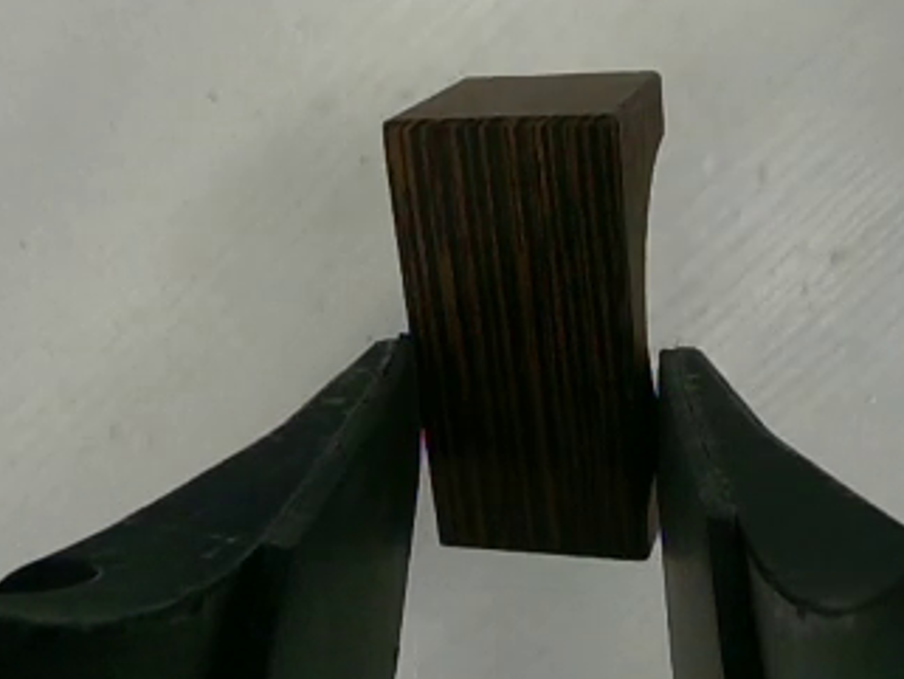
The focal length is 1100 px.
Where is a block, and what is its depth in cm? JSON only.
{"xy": [519, 176], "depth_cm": 13.1}
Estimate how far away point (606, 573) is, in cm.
24.0
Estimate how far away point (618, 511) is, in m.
0.140
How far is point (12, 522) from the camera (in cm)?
23.0
